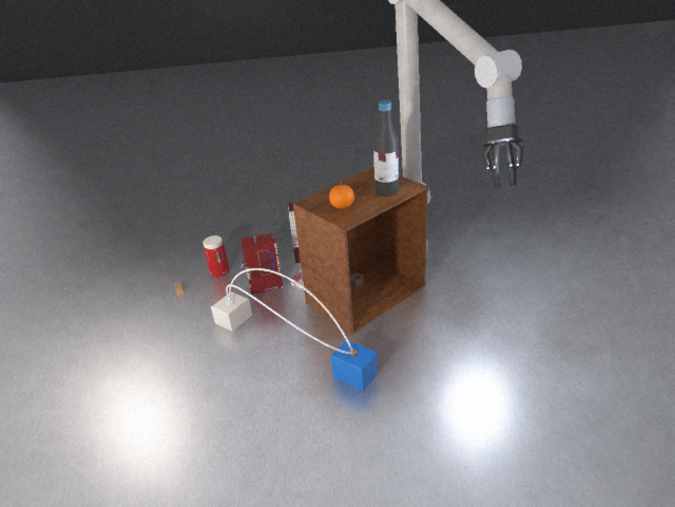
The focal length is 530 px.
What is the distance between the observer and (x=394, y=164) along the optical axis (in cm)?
128.8

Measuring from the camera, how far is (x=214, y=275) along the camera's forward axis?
5.372ft

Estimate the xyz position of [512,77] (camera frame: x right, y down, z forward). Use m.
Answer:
(0.402, -0.404, 1.214)

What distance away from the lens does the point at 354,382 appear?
1.220 metres

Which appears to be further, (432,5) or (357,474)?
(432,5)

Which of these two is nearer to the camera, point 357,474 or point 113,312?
point 357,474

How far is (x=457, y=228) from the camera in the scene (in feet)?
5.871

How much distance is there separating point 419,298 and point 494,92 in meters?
0.585

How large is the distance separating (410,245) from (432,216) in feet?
1.350

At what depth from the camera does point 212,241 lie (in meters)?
1.597

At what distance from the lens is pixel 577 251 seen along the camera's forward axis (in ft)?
5.337

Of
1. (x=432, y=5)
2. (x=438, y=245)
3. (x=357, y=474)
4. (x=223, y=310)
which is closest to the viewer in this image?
(x=357, y=474)

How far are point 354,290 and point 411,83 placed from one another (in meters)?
0.592

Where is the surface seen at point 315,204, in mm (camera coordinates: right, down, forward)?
(-54, -123, 1320)

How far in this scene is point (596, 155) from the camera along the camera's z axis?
7.200 ft

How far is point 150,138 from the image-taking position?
2.741 metres

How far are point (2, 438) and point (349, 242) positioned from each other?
96.9 cm

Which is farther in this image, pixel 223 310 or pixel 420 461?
pixel 223 310

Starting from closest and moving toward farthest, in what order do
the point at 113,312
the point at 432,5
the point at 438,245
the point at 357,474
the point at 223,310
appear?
the point at 357,474 → the point at 432,5 → the point at 223,310 → the point at 113,312 → the point at 438,245

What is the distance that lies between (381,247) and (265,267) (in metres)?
0.357

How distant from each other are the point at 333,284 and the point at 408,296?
264 mm

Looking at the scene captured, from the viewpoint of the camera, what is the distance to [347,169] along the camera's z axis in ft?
7.390

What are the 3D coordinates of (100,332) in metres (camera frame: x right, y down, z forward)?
(-0.657, 0.218, 1.464)
